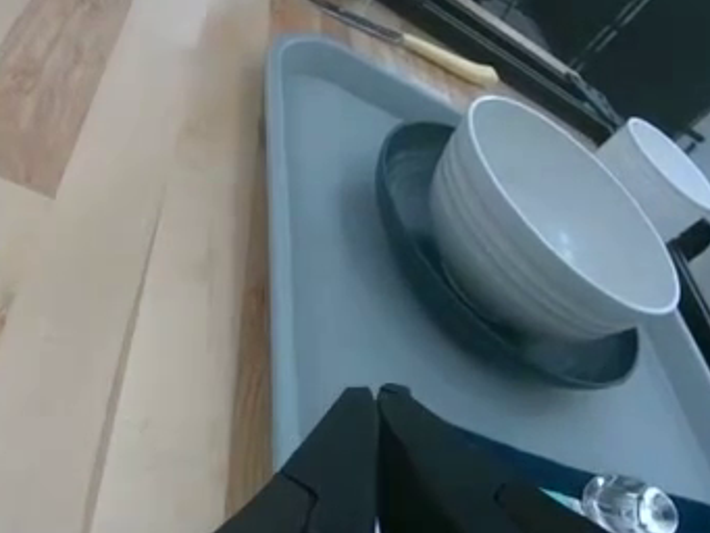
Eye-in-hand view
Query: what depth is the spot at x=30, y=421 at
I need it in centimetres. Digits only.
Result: 20.3
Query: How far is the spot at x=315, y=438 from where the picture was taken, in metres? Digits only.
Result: 0.083
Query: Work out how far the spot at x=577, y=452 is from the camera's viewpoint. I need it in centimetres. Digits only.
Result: 36.4
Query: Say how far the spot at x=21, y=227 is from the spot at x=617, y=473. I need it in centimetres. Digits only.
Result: 32.3
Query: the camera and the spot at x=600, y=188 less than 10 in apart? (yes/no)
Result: No
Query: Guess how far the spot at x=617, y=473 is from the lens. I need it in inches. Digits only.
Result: 14.7
